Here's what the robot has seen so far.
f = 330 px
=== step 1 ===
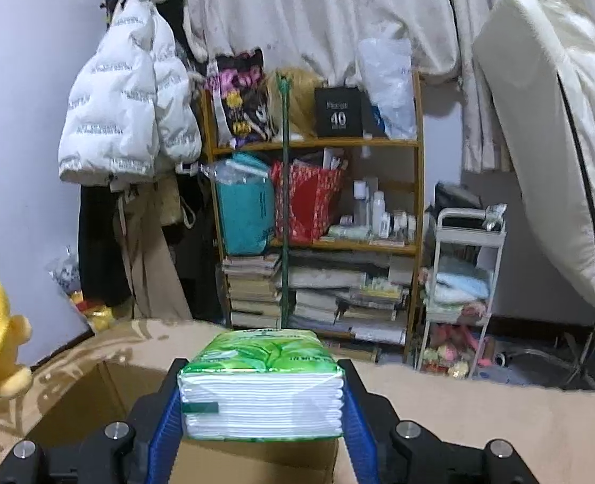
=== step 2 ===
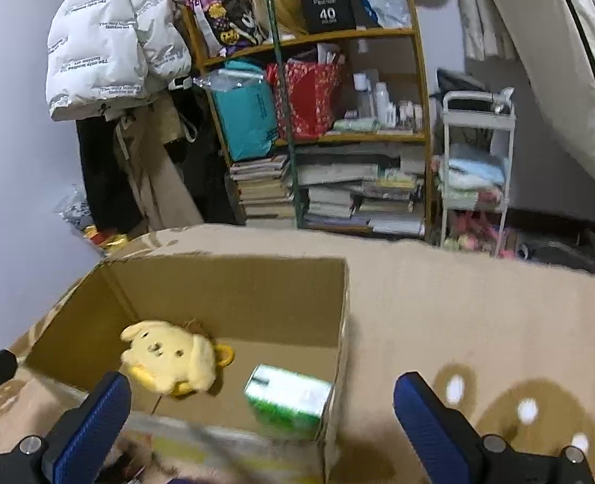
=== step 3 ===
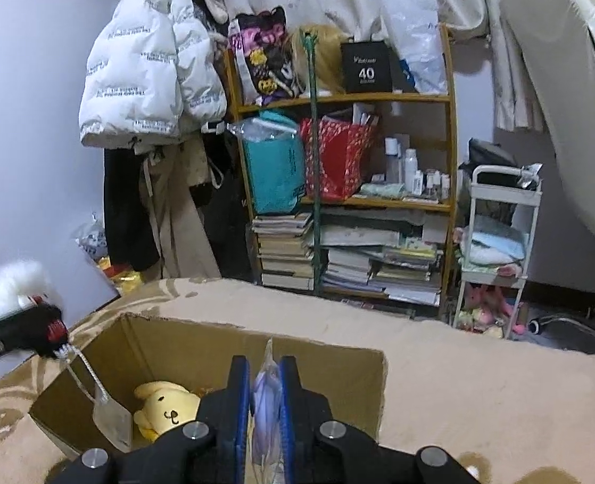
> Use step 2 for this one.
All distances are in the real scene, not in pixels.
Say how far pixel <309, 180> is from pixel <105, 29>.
Best guess: 80.8 cm.
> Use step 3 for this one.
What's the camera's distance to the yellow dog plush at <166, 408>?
I'd estimate 24.7 cm.
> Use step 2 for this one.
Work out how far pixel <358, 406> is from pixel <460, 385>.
Around 9.7 cm, point to point.
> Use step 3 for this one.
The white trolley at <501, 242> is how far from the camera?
The camera is 79.2 cm from the white trolley at <501, 242>.
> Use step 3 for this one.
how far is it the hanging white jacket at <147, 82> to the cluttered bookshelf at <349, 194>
Straight line: 68.6 cm.
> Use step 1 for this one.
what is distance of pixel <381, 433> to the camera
I'd say 7.1 cm.
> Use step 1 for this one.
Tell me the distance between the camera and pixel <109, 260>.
I'd estimate 101.1 cm.
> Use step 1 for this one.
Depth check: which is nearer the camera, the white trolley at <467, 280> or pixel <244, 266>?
The white trolley at <467, 280>, it seems.
